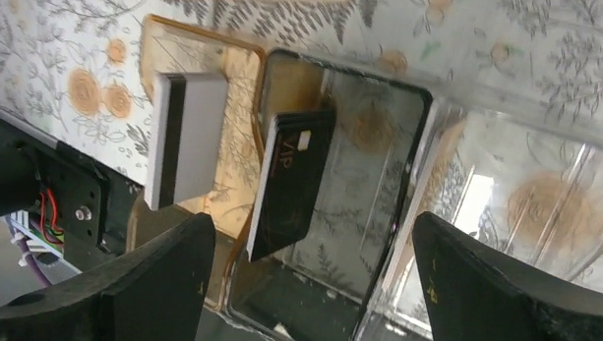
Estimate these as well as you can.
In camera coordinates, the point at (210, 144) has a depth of 11.9 inches.
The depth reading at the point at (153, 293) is 3.8 inches.
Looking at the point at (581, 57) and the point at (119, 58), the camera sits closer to the point at (581, 57).
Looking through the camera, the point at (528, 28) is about 8.1 inches away.
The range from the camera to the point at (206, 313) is 14.1 inches.
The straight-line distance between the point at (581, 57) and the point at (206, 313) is 12.5 inches.
